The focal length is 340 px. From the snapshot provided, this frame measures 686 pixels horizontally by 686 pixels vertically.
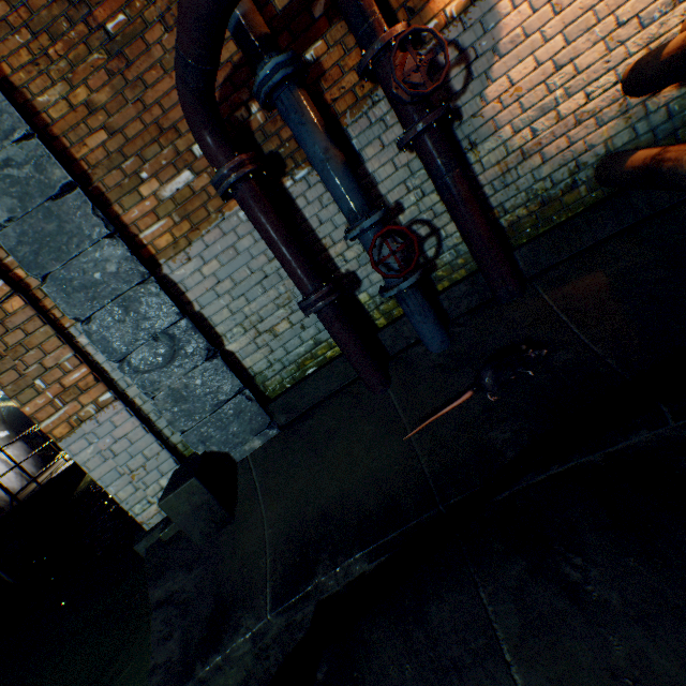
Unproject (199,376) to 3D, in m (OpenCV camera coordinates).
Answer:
(-1.17, 0.28, 2.80)

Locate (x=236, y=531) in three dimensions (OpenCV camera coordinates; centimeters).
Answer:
(-79, 140, 255)

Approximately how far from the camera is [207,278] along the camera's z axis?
112 inches

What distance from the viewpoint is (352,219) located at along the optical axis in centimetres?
244

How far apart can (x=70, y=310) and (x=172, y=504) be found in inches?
64.0

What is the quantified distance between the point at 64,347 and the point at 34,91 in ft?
6.03

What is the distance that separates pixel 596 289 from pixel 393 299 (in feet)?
4.64

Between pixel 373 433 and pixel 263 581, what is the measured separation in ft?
3.78

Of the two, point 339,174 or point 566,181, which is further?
point 566,181

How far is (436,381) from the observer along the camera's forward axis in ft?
8.42

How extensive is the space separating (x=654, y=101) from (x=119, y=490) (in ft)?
16.2

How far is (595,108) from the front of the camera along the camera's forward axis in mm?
2277

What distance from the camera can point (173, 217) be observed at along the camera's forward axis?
272 centimetres

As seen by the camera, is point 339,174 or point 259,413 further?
point 259,413

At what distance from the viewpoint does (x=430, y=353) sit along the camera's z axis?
2.74 metres

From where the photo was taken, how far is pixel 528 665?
3.84ft

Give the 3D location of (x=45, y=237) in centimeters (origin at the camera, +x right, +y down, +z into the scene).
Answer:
(-212, -75, 245)

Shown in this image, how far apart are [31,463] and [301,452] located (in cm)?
1400

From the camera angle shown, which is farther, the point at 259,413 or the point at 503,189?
the point at 259,413

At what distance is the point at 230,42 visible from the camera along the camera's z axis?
241 cm

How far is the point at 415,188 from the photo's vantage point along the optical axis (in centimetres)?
264
